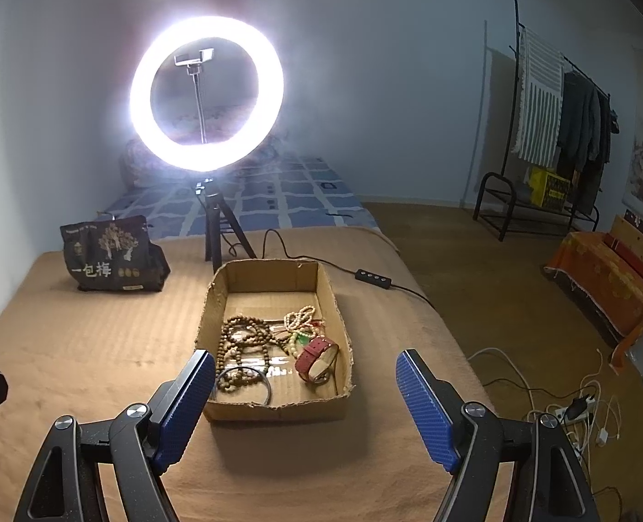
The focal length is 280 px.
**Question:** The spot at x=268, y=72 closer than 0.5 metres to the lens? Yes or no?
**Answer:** yes

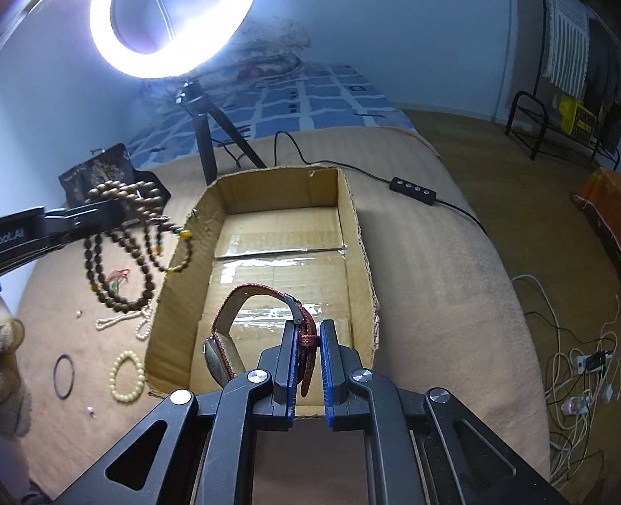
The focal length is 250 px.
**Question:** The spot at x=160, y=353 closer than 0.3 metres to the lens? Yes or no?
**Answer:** yes

